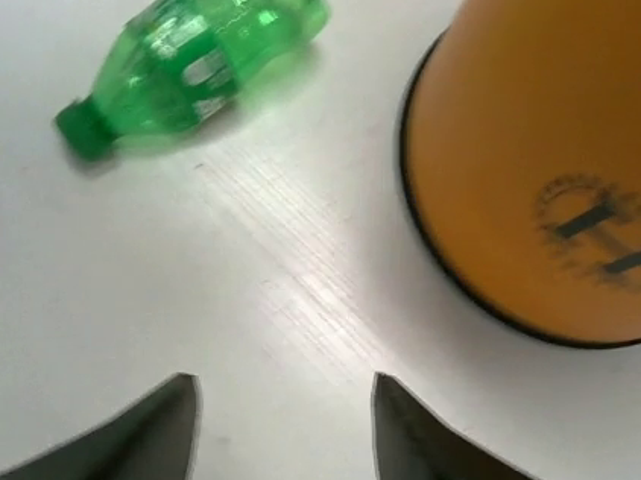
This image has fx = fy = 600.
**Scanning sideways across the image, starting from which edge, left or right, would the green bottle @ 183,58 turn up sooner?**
Left

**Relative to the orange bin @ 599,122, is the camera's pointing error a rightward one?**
No

